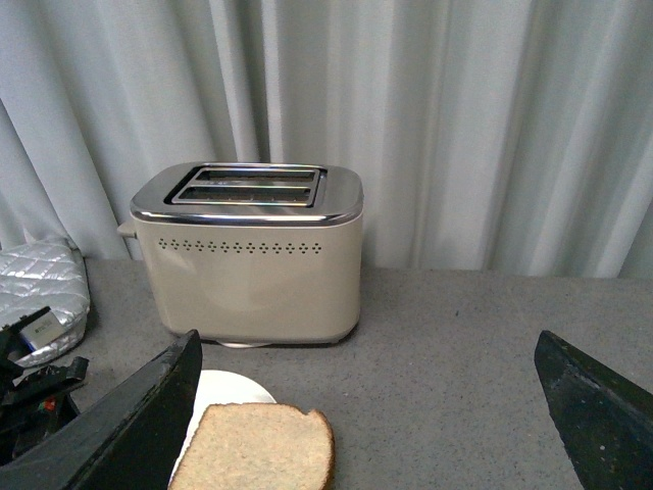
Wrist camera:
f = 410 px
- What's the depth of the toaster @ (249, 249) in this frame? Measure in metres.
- 0.412 m
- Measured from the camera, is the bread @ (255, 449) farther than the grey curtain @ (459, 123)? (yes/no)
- No
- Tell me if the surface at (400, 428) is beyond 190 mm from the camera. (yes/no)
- Yes
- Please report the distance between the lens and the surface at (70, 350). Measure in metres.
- 0.494 m
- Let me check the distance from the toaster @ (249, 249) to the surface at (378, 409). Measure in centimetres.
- 21.0 cm
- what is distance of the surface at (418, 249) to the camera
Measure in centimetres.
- 67.1 cm
